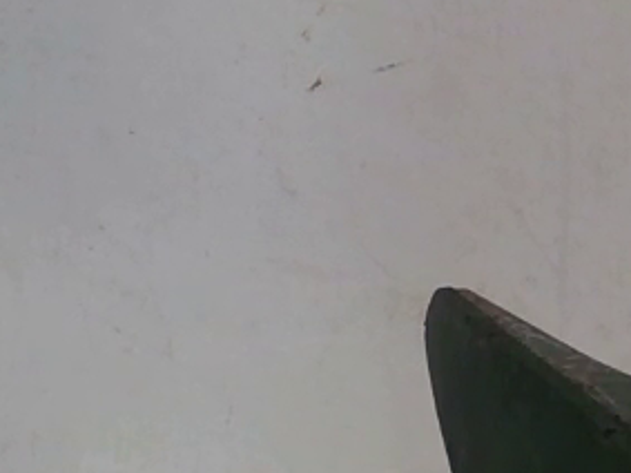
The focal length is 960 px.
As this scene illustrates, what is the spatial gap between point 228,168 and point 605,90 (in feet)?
0.531

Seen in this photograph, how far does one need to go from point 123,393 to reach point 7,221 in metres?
0.072

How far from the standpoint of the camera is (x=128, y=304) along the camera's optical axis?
0.333m

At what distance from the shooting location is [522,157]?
0.392 meters

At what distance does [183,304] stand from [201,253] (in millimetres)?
20

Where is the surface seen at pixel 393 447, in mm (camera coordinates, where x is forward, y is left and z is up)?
(355, -26, -75)

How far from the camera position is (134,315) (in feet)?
1.094

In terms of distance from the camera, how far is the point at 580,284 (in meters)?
0.390

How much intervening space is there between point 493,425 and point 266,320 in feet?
0.743

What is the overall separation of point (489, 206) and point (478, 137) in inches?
1.08

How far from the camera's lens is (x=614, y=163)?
0.405m

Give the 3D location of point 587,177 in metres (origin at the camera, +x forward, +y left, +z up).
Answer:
(0.400, -0.105, 0.024)

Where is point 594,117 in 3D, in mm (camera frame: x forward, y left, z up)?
(405, -109, 48)

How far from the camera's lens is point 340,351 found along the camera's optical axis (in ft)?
1.166

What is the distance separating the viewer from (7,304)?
320 mm

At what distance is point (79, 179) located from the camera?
1.099ft

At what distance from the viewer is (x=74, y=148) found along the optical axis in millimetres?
336

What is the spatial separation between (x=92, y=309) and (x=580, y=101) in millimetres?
213
